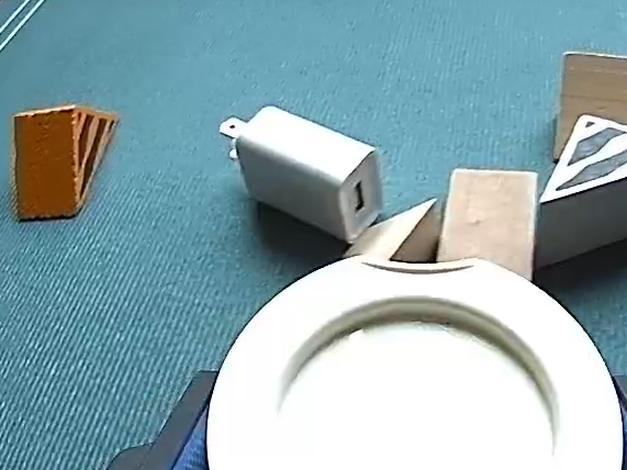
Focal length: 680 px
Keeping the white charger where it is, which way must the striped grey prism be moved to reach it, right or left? Left
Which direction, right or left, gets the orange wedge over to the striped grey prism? Right
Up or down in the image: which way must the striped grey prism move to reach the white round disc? Down
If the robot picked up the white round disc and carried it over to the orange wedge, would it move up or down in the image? Up
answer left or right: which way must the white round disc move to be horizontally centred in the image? Left
